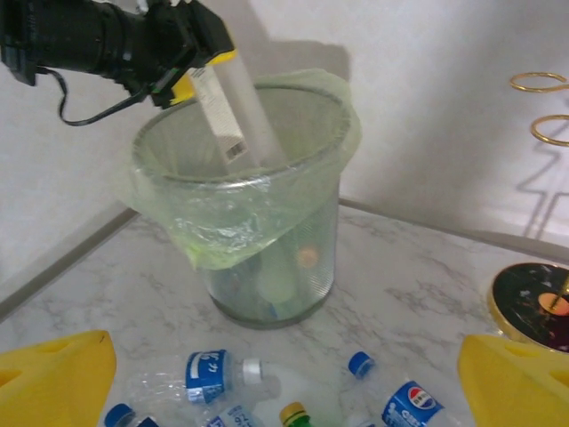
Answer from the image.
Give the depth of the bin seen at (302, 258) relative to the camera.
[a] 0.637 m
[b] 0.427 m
[b]
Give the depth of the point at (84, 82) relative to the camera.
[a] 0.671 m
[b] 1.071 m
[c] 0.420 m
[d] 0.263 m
[a]
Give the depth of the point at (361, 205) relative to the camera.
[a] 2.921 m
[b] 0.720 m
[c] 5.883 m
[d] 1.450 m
[b]
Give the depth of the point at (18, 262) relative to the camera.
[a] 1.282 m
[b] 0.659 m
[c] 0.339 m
[b]
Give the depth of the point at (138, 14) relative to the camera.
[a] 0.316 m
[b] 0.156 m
[a]
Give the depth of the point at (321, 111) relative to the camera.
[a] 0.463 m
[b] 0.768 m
[a]
